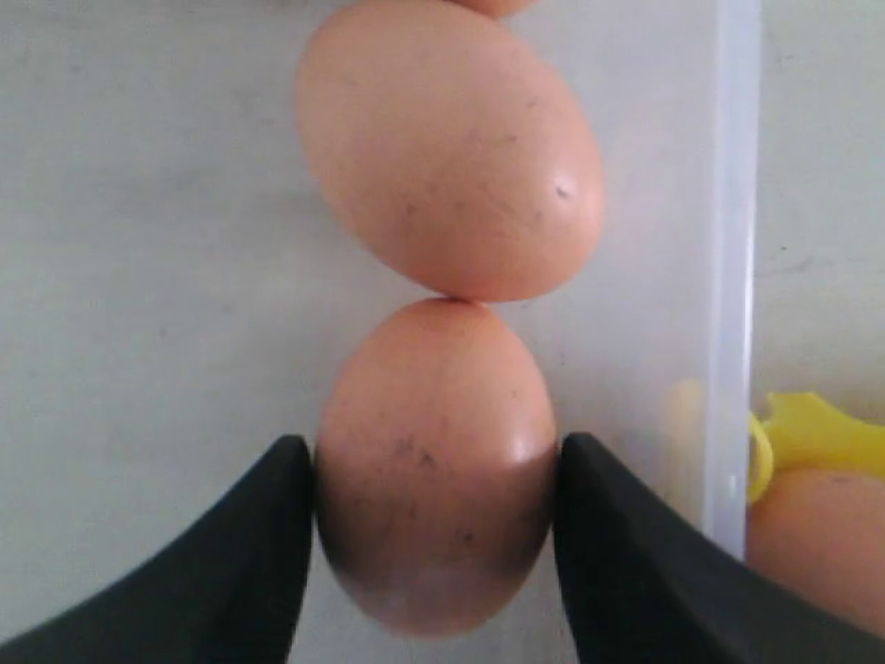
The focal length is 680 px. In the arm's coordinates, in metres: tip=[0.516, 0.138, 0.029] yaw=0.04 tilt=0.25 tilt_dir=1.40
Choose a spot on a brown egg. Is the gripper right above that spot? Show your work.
Brown egg: pixel (437, 441)
Spot straight below the gripper: (437, 485)
Error right in the image ≈ -0.001 m
Error up in the image ≈ 0.014 m
Image right, in the arm's axes = (cos(yaw), sin(yaw)) = (cos(0.04), sin(0.04)) = (0.999, 0.040)
Image up, in the arm's axes = (-sin(yaw), cos(yaw)) = (-0.040, 0.999)
Move = error right * image right + error up * image up = -0.001 * (0.999, 0.040) + 0.014 * (-0.040, 0.999) = (-0.002, 0.014) m
Goal = tip + move = (0.516, 0.138) + (-0.002, 0.014) = (0.514, 0.152) m
Distance to move = sqrt((-0.002)^2 + 0.014^2) = 0.014 m
Lined up (within 0.02 m)? 0.014 < 0.02, so yes
